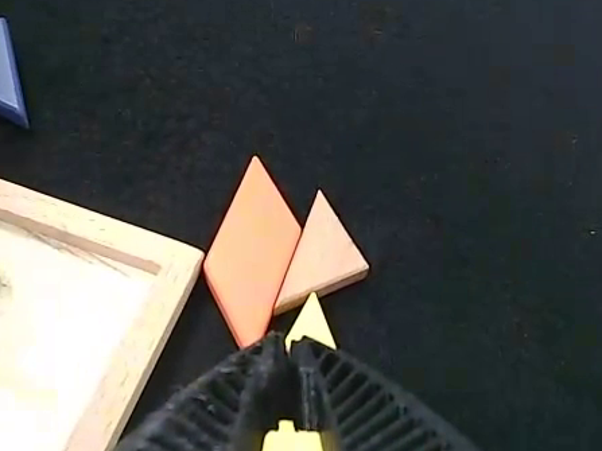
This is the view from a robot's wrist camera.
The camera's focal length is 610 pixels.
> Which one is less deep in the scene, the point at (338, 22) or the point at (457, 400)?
the point at (457, 400)
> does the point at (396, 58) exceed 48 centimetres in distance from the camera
no
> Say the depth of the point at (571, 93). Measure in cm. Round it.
26 centimetres
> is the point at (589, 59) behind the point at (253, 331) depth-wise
yes
